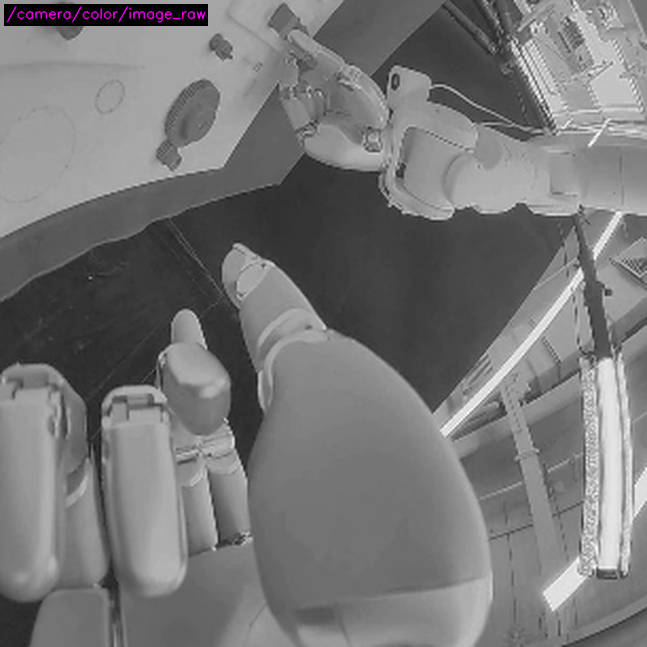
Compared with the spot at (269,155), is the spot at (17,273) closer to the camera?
Yes
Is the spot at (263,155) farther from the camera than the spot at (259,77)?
Yes
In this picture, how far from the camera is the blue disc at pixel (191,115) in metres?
0.221
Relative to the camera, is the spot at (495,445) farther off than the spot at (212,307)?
Yes
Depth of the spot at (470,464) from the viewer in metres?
2.766
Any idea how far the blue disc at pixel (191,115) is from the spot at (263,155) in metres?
0.279
